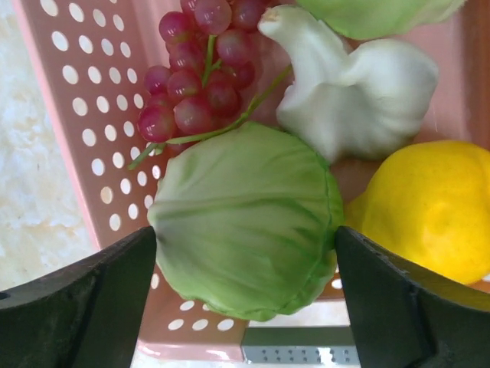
From the camera's view, to reach the cabbage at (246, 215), which way must the white oblong vegetable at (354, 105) travel horizontally?
left

In image coordinates, must the white oblong vegetable move up or down to reach the cabbage?
down

